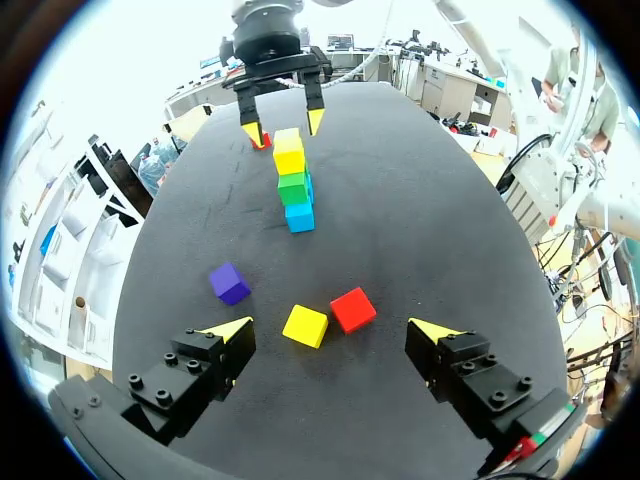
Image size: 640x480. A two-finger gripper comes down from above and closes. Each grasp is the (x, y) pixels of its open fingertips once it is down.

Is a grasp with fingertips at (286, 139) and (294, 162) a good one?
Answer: No

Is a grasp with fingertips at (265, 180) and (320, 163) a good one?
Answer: Yes

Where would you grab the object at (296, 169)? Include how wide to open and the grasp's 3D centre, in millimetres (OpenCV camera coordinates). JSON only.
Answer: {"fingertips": [[270, 173], [314, 165]], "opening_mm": 54, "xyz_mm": [-44, -89, 235]}

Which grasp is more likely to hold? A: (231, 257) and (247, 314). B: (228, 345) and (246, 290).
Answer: A

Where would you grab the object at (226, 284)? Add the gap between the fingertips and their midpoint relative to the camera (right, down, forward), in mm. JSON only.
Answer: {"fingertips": [[215, 299], [252, 274]], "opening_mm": 53, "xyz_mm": [-108, 48, 217]}

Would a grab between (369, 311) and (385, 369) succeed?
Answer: No

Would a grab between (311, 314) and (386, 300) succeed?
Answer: No

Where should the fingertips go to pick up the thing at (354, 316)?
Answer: [[316, 297], [390, 327]]

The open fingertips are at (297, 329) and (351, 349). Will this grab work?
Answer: No

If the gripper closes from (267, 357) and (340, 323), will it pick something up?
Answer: No

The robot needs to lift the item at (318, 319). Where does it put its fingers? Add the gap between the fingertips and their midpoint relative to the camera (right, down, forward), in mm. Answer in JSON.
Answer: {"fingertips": [[283, 319], [335, 339]], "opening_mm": 55, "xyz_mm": [-20, 81, 190]}

